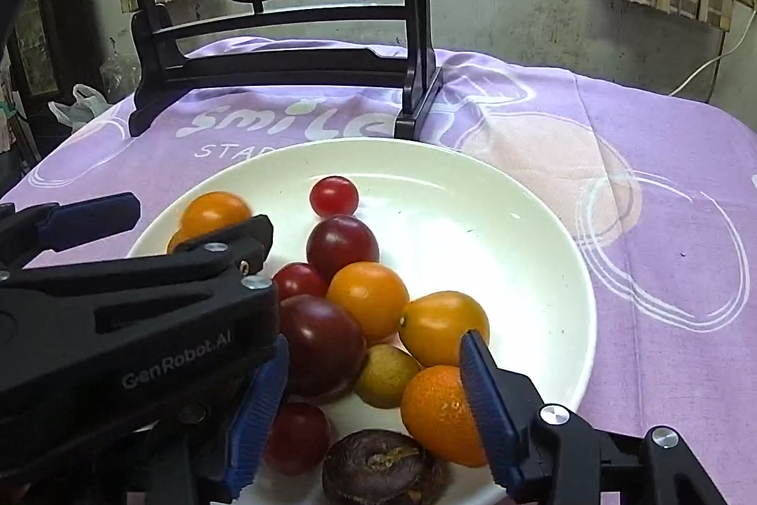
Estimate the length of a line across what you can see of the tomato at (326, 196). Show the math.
Physical span ≈ 3.1 cm
Edges: (309, 198), (358, 193)
Span in the image = sqrt((358 - 309)^2 + (198 - 193)^2) = 49 px
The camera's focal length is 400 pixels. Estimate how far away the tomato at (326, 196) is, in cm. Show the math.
Distance from the camera = focal length * physical span / span in the image = 400 * 3.1 / 49 = 25.3 cm
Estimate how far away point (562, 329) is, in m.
0.171
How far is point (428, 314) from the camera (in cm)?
15.9
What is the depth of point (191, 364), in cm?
7.2
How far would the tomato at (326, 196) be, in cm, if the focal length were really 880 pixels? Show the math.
Distance from the camera = focal length * physical span / span in the image = 880 * 3.1 / 49 = 55.7 cm
